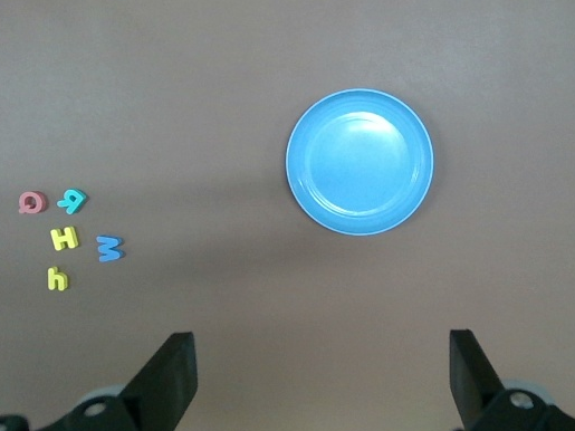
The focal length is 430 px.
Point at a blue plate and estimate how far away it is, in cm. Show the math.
Position in the image: (360, 161)
Opposite edges: (285, 161), (433, 161)
Apparent span = 433 - 285 = 148 px
Physical span ~ 19.9 cm
Distance = focal length * physical span / apparent span = 430 * 19.9 / 148 = 57.8 cm
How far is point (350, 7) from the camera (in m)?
0.571
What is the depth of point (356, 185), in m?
0.603
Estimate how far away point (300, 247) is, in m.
0.621
